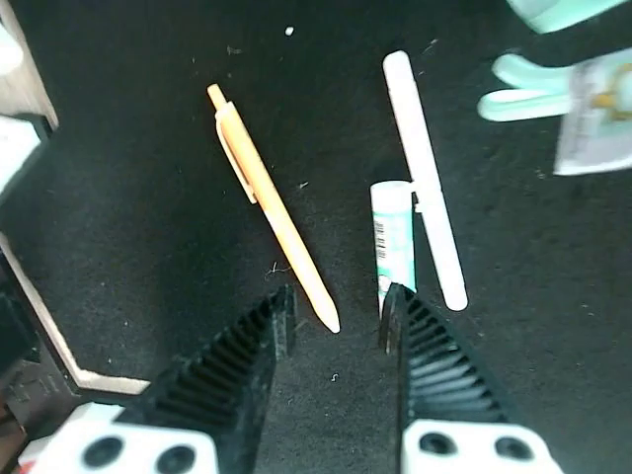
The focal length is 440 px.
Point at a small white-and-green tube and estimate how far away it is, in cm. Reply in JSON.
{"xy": [394, 252], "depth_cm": 23.7}
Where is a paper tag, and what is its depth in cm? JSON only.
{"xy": [594, 118], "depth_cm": 24.6}
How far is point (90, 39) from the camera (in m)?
0.211
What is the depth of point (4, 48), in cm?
20.3
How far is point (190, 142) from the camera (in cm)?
22.9
